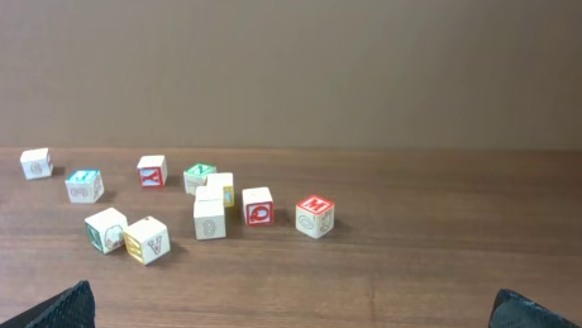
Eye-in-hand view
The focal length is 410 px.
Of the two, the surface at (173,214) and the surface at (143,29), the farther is the surface at (143,29).
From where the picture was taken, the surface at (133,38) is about 57 centimeters away.
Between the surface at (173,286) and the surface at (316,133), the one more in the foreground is the surface at (173,286).
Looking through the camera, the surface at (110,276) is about 38 centimeters away.
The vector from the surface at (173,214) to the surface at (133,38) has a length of 27 centimeters.
